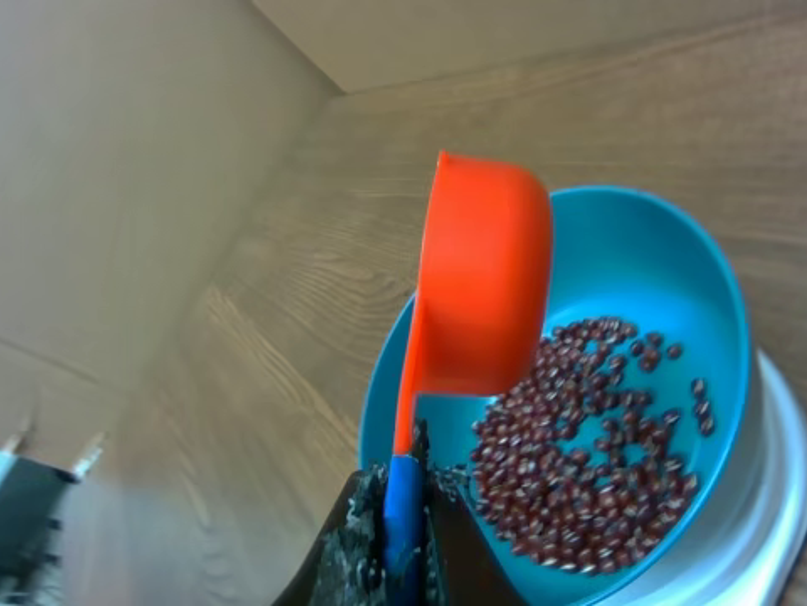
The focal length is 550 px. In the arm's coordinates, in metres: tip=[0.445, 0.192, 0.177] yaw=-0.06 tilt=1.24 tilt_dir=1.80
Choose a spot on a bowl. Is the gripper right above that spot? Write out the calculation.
Bowl: at (641, 266)
Where the gripper would land: (614, 590)
Gap right in the image ≈ 0.026 m
Gap up in the image ≈ 0.131 m
Image right, in the arm's axes = (cos(yaw), sin(yaw)) = (cos(-0.06), sin(-0.06)) = (0.998, -0.060)
Image up, in the arm's axes = (-sin(yaw), cos(yaw)) = (0.060, 0.998)
Move = gap right · image right + gap up · image up = 0.026 · (0.998, -0.060) + 0.131 · (0.060, 0.998) = (0.034, 0.129) m
Target = tip + move = (0.445, 0.192) + (0.034, 0.129) = (0.479, 0.321) m
Length of the move = √(0.034² + 0.129²) = 0.133 m
Lined up (within 0.02 m)? 0.133 ≥ 0.02, so no
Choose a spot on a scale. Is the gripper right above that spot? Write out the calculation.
Scale: at (727, 564)
Where the gripper would land: (614, 590)
Gap right in the image ≈ 0.014 m
Gap up in the image ≈ 0.018 m
Image right, in the arm's axes = (cos(yaw), sin(yaw)) = (cos(-0.06), sin(-0.06)) = (0.998, -0.060)
Image up, in the arm's axes = (-sin(yaw), cos(yaw)) = (0.060, 0.998)
Move = gap right · image right + gap up · image up = 0.014 · (0.998, -0.060) + 0.018 · (0.060, 0.998) = (0.015, 0.017) m
Target = tip + move = (0.445, 0.192) + (0.015, 0.017) = (0.460, 0.209) m
Length of the move = √(0.015² + 0.017²) = 0.023 m
Lined up (within 0.02 m)? 0.023 ≥ 0.02, so no
